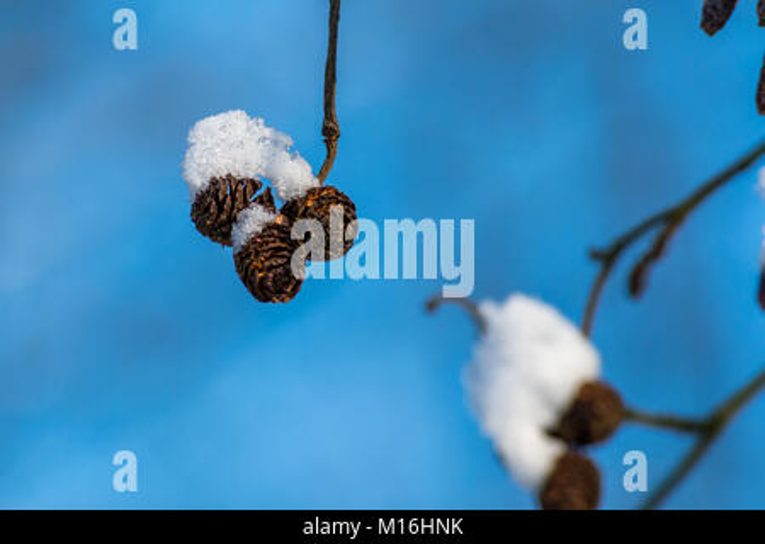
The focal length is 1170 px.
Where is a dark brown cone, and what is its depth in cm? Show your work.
Pixel: (269, 264)
Endpoints: (269, 301), (277, 216)
Apparent size = √((277 - 269)² + (301 - 216)²) = 85 px
Actual size ≈ 1.5 cm
Distance from the camera = focal length × actual size / apparent size = 1170 × 1.5 / 85 = 20.6 cm
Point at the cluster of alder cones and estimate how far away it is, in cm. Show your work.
Pixel: (276, 232)
Endpoints: (191, 215), (349, 247)
Apparent size = √((349 - 191)² + (247 - 215)²) = 161 px
Actual size ≈ 2.8 cm
Distance from the camera = focal length × actual size / apparent size = 1170 × 2.8 / 161 = 20.3 cm
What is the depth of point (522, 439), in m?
0.128
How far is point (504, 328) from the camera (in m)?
0.130
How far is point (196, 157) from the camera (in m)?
0.217
